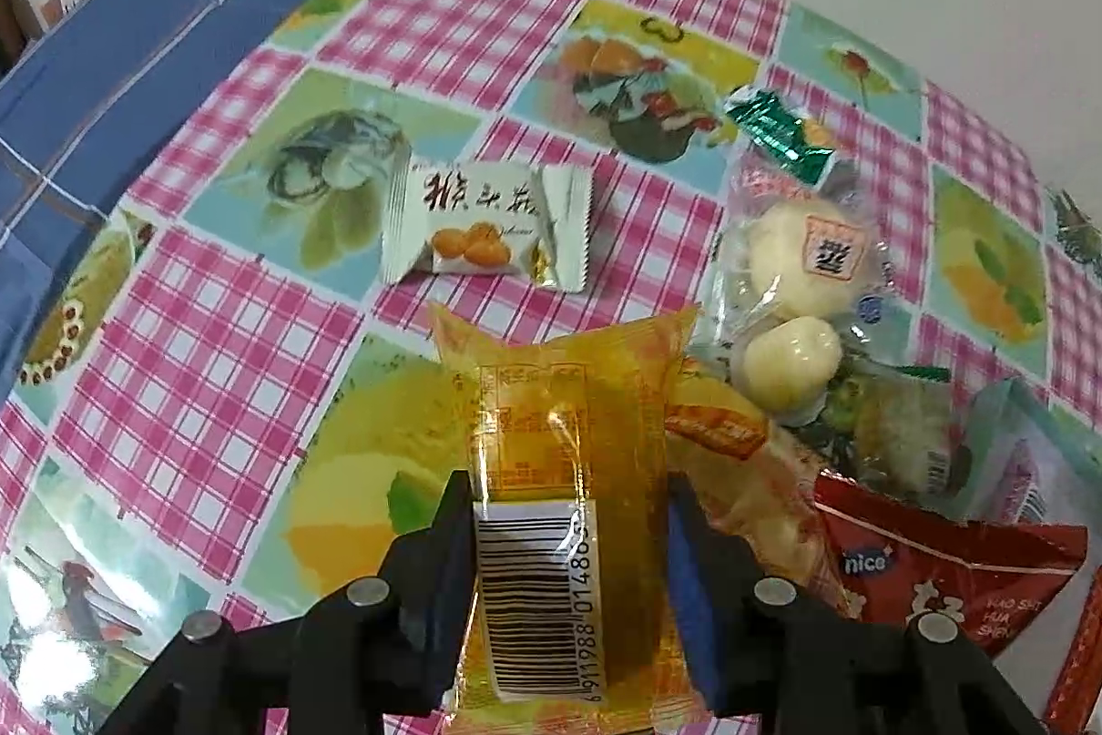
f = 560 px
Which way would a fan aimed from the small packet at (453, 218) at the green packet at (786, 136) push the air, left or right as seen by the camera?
Right.
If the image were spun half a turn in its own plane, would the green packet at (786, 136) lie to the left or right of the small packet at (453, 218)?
Left.
